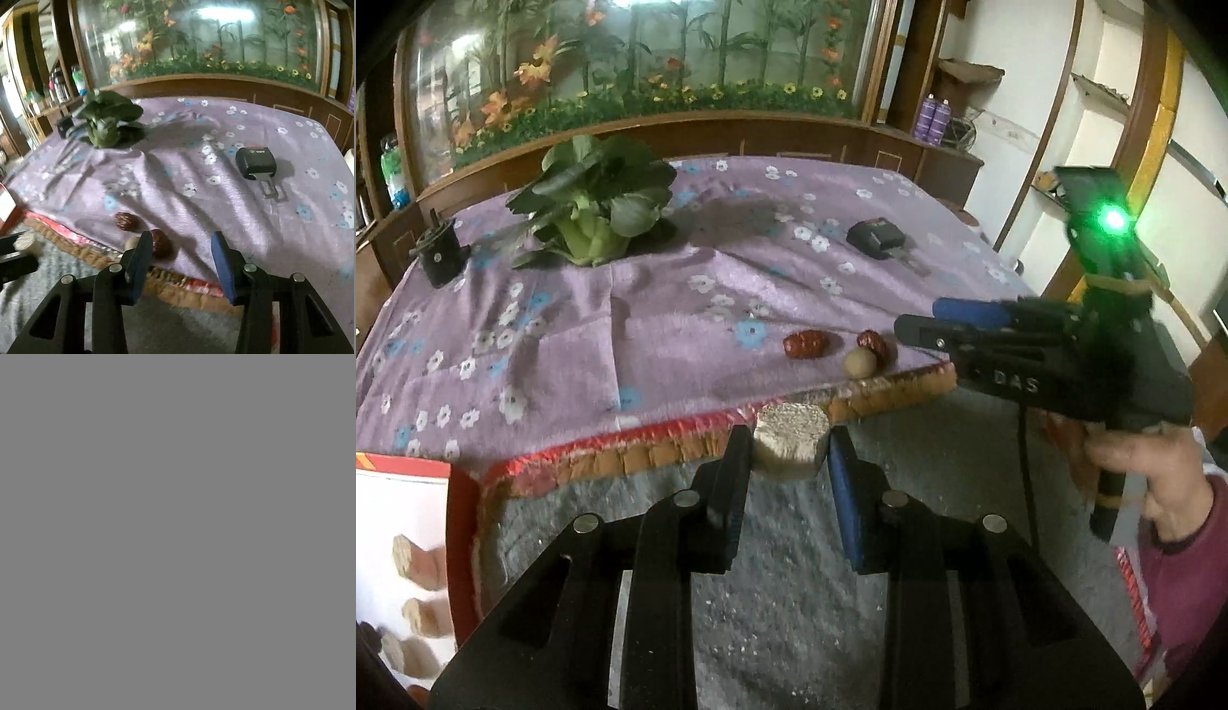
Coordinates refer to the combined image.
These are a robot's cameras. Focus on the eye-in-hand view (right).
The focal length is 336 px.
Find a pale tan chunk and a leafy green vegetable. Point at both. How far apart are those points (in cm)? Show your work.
Pale tan chunk: at (791, 443), depth ≈ 11.1 cm
Leafy green vegetable: at (596, 202), depth ≈ 21.9 cm
Offset in the image plane ≈ 21.8 cm
Depth offset = 21.9 - 11.1 = 10.8 cm
Straight-line distance = √(offset in the image plane² + depth offset²) = √(21.8² + 10.8²) = 24.3 cm
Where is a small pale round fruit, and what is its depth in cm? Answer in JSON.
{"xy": [860, 364], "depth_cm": 20.7}
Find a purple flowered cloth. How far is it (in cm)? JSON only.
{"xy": [629, 327], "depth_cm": 21.9}
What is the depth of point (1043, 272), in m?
1.065
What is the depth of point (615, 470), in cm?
14.6
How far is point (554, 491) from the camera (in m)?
0.131
